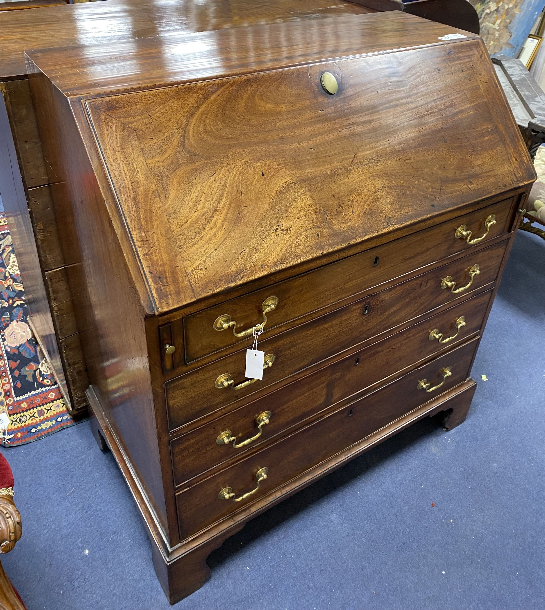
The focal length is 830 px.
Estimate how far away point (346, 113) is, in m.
1.501
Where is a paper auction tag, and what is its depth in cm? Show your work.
Pixel: (255, 357)
Edge pixels: (253, 379), (258, 324)
Size in pixels = √((258 - 253)² + (379 - 324)²) = 55 px
Real size ≈ 9.5 cm
Depth = focal length · real size / size in pixels = 830 · 9.5 / 55 = 143.4 cm
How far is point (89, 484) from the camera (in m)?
1.920
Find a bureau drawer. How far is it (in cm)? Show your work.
Pixel: (327, 336)
Edge pixels: (168, 409), (502, 255)
Size in pixels = √((502 - 168)² + (409 - 255)²) = 368 px
Real size ≈ 69.6 cm
Depth = focal length · real size / size in pixels = 830 · 69.6 / 368 = 157.0 cm
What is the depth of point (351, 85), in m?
1.520
